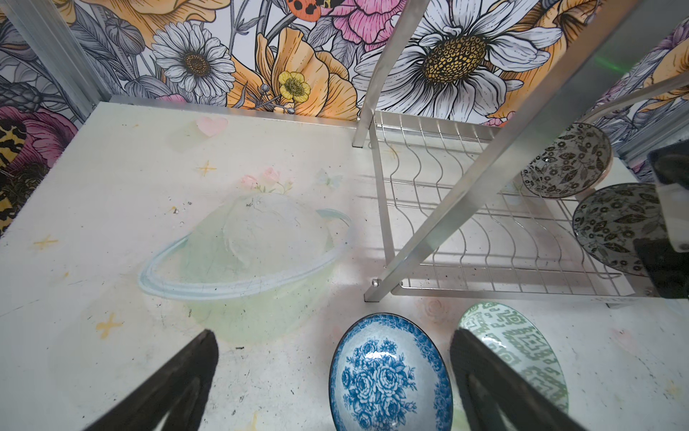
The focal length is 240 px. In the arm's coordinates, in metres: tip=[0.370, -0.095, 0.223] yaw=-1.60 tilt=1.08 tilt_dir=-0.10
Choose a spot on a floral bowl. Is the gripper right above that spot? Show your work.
Floral bowl: at (391, 391)
Going straight down, the gripper lands at: (305, 374)
Offset right in the image ≈ 0.094 m
Offset up in the image ≈ -0.014 m
Image right, in the arm's axes = (cos(yaw), sin(yaw)) = (cos(-1.60), sin(-1.60)) = (-0.029, -1.000)
Image up, in the arm's axes = (-sin(yaw), cos(yaw)) = (1.000, -0.029)
Move = offset right * image right + offset up * image up = 0.094 * (-0.029, -1.000) + (-0.014) * (1.000, -0.029) = (-0.017, -0.094) m
Goal = tip + move = (0.370, -0.095) + (-0.017, -0.094) = (0.353, -0.189) m
Distance to move = sqrt((-0.017)^2 + (-0.094)^2) = 0.096 m
Lined up (within 0.02 m)? 0.096 >= 0.02, so no
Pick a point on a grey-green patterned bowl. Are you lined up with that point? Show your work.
Grey-green patterned bowl: at (498, 325)
Going straight down, the gripper lands at: (305, 374)
Offset right in the image ≈ 0.232 m
Offset up in the image ≈ 0.046 m
Image right, in the arm's axes = (cos(yaw), sin(yaw)) = (cos(-1.60), sin(-1.60)) = (-0.029, -1.000)
Image up, in the arm's axes = (-sin(yaw), cos(yaw)) = (1.000, -0.029)
Move = offset right * image right + offset up * image up = 0.232 * (-0.029, -1.000) + 0.046 * (1.000, -0.029) = (0.039, -0.233) m
Goal = tip + move = (0.370, -0.095) + (0.039, -0.233) = (0.409, -0.328) m
Distance to move = sqrt(0.039^2 + (-0.233)^2) = 0.236 m
Lined up (within 0.02 m)? 0.236 >= 0.02, so no
